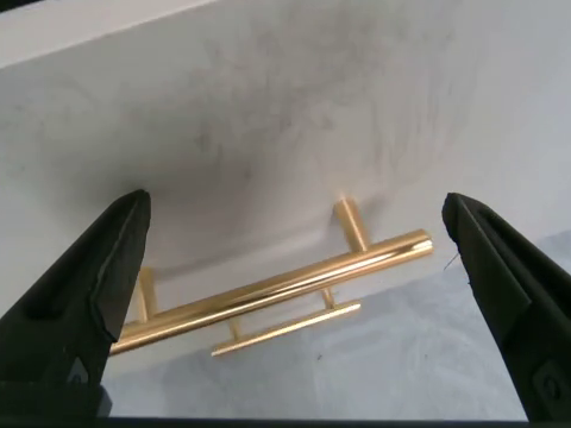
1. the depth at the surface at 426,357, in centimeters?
Its depth is about 58.6 cm.
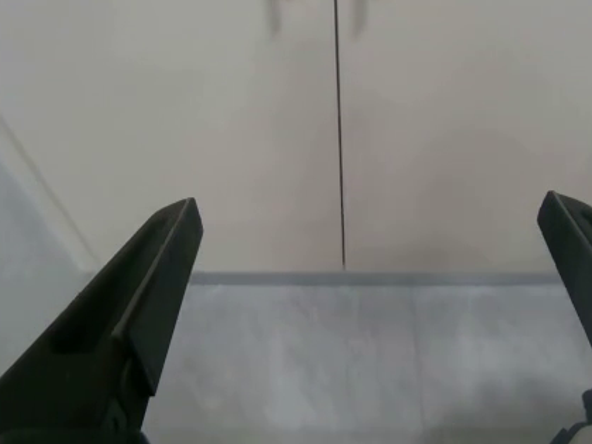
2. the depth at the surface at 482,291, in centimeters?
Its depth is about 88.0 cm.
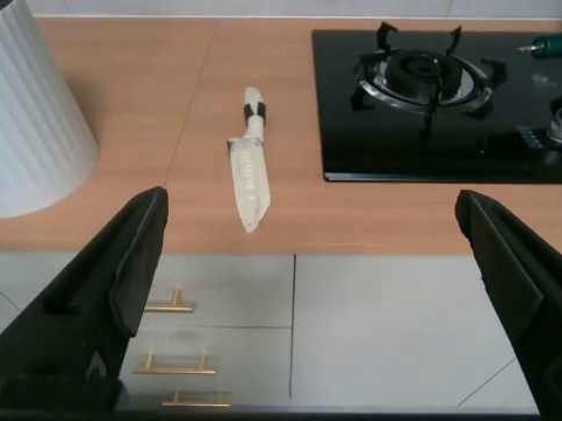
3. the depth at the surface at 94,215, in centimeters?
Its depth is about 44.6 cm.
